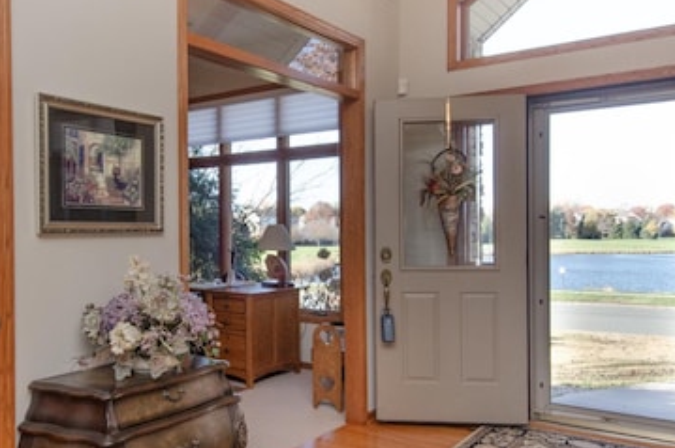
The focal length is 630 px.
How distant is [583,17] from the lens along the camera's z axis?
4270 millimetres

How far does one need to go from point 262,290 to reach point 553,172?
2.52 m

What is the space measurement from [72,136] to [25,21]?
436 mm

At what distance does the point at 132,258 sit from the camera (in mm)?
2324

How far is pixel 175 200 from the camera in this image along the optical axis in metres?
2.84

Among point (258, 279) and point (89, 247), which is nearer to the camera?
point (89, 247)

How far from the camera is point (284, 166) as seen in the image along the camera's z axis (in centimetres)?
621

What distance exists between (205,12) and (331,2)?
3.58ft

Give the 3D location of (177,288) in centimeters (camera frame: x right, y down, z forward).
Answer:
(-62, 25, 238)

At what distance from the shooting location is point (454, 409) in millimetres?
4329

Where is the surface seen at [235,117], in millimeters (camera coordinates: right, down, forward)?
(-1038, -1072, 6336)

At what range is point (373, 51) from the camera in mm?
4493

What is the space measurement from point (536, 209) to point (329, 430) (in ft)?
6.63

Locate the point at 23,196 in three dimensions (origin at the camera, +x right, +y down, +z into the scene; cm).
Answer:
(-113, -10, 216)

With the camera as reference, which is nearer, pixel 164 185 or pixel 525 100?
pixel 164 185

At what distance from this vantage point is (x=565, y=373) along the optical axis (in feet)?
14.8

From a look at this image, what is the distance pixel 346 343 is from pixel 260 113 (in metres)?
2.74

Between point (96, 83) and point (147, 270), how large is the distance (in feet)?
2.56

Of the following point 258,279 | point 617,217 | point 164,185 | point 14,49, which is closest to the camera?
point 14,49

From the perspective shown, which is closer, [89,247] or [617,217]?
[89,247]

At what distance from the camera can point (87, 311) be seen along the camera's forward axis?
235cm

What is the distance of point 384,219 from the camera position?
440cm

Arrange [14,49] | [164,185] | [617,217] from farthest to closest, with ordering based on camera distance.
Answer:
[617,217]
[164,185]
[14,49]
